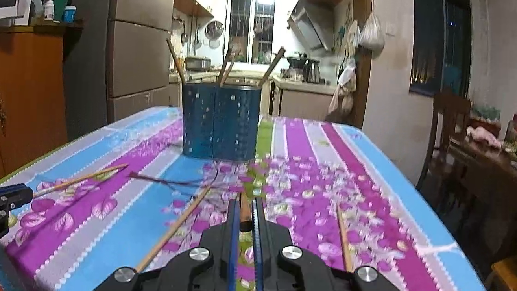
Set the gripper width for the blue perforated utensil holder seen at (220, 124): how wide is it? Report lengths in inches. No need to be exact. ~6 inches
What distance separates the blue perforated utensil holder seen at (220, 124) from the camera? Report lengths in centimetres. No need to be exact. ~44 centimetres
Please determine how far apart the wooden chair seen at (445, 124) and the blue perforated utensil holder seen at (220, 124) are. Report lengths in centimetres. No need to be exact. ~194 centimetres
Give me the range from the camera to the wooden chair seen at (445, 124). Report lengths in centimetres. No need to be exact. ~144 centimetres
